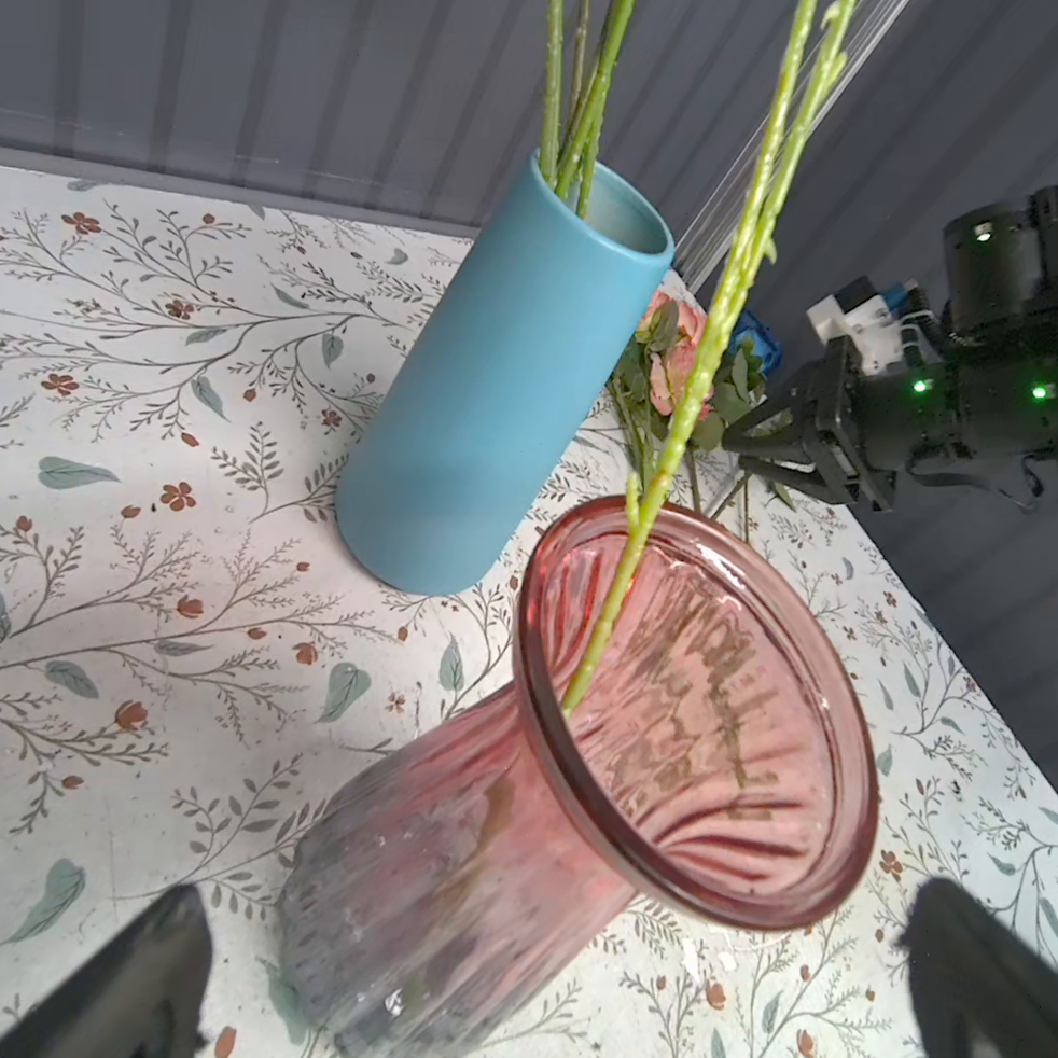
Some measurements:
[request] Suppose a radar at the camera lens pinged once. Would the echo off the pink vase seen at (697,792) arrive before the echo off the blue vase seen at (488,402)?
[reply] yes
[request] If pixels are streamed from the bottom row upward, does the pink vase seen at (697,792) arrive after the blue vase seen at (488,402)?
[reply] no
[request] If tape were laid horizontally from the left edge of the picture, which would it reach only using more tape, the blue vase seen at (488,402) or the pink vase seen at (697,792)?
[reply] the pink vase
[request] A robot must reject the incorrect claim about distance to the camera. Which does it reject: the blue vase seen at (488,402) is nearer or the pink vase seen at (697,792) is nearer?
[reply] the blue vase is nearer
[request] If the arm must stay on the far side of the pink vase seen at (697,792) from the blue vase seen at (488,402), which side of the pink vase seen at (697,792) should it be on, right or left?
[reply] right
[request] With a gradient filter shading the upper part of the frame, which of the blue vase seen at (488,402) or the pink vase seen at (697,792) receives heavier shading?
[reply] the blue vase
